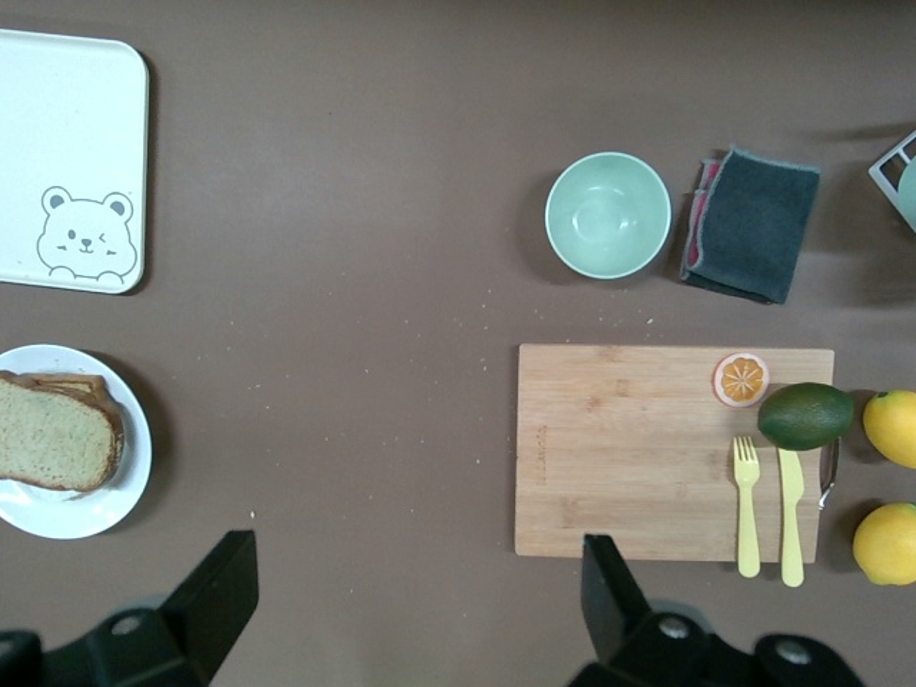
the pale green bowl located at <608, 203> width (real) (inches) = 5
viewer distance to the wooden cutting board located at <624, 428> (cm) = 59
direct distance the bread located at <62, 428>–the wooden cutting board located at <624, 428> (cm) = 60
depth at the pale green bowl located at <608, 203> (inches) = 22
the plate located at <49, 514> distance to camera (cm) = 64
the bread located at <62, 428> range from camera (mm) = 585
